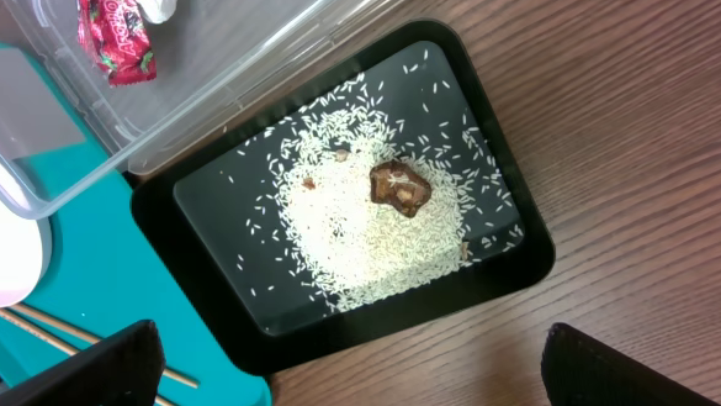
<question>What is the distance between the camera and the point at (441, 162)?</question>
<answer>0.290 metres.</answer>
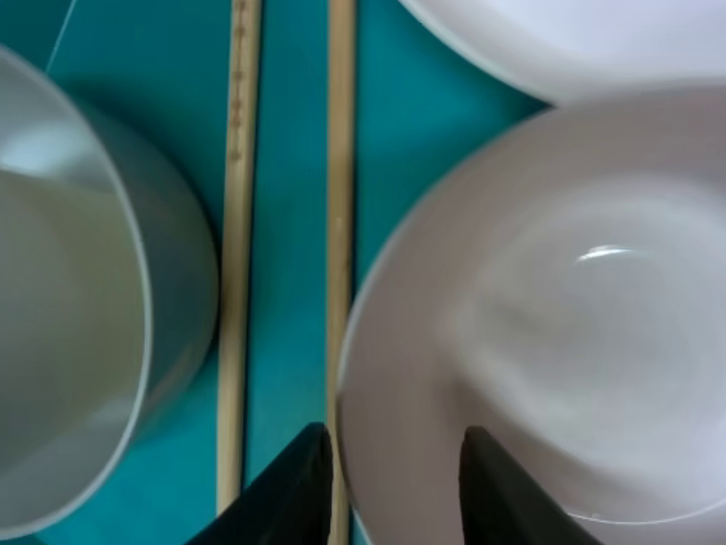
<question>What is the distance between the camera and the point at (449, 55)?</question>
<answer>0.127 metres.</answer>
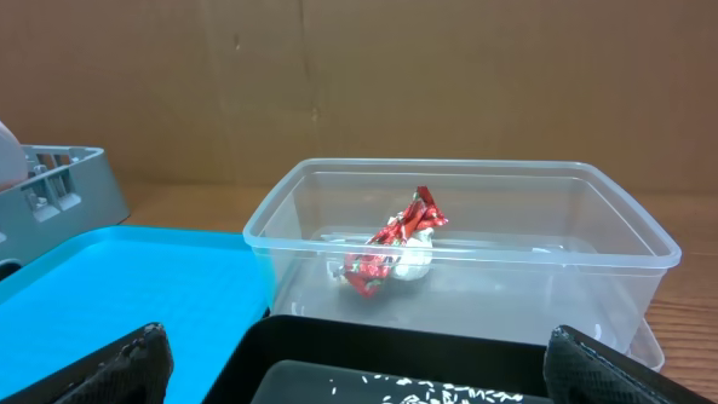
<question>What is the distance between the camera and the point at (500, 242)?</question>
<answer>0.462 metres.</answer>
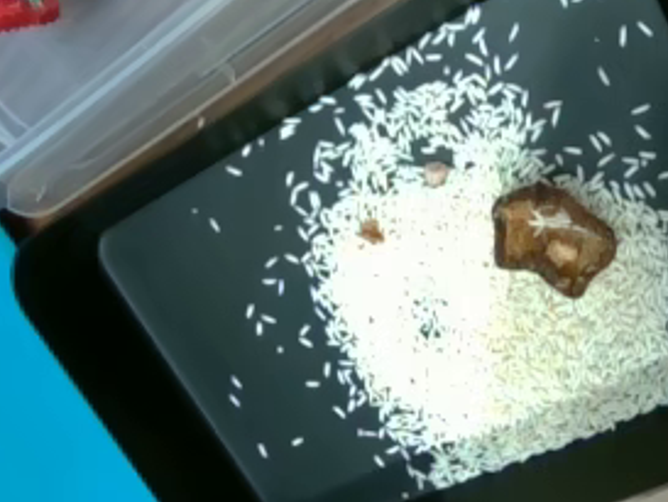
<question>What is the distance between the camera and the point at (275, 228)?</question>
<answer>0.327 metres.</answer>
